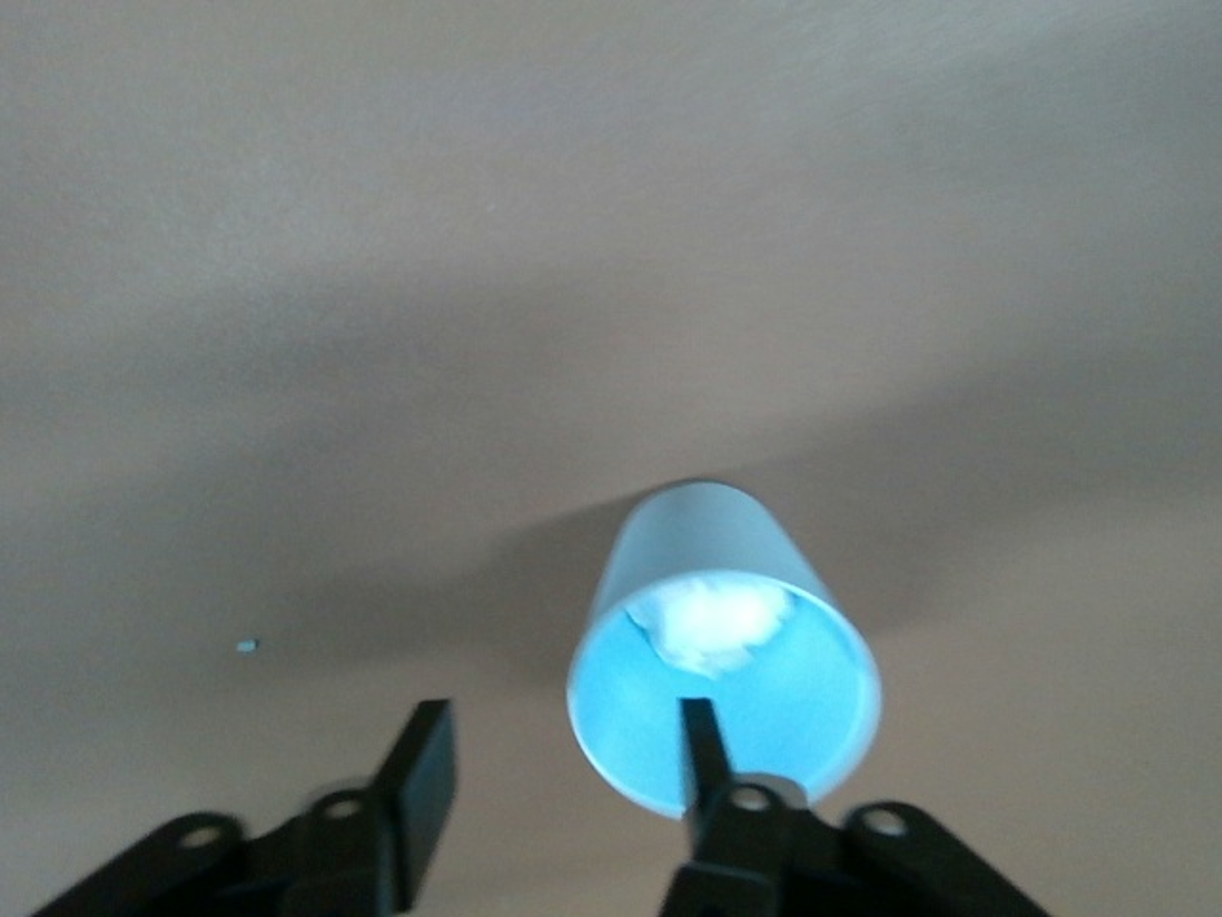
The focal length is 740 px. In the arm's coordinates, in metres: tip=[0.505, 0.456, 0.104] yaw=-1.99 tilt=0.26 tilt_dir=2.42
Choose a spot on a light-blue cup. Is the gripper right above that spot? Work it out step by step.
Light-blue cup: at (701, 572)
Going straight down, the gripper lands at: (576, 681)
Offset right in the image ≈ 0.030 m
Offset up in the image ≈ 0.026 m
Image right, in the arm's axes = (cos(yaw), sin(yaw)) = (cos(-1.99), sin(-1.99)) = (-0.407, -0.913)
Image up, in the arm's axes = (-sin(yaw), cos(yaw)) = (0.913, -0.407)
Move = offset right · image right + offset up · image up = 0.030 · (-0.407, -0.913) + 0.026 · (0.913, -0.407) = (0.012, -0.038) m
Goal = tip + move = (0.505, 0.456) + (0.012, -0.038) = (0.517, 0.418) m
Distance to move = √(0.012² + (-0.038)²) = 0.040 m
Lined up (within 0.02 m)? 0.040 ≥ 0.02, so no
